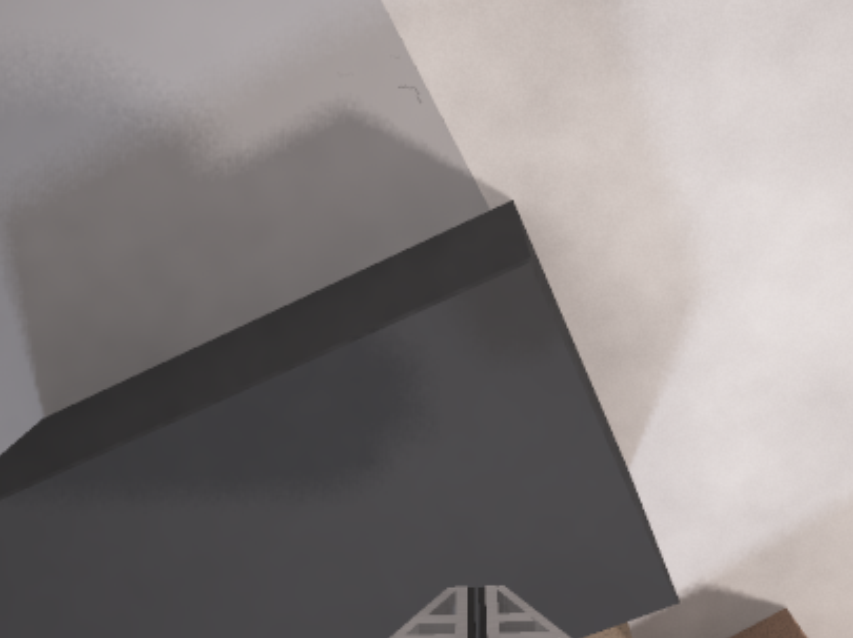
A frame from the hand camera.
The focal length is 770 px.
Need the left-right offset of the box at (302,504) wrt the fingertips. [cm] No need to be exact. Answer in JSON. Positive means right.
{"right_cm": -4}
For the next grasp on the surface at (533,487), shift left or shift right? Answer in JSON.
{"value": "right"}
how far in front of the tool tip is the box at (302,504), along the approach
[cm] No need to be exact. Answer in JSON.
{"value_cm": 4}
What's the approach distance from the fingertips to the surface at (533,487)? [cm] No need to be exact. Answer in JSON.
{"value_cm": 4}
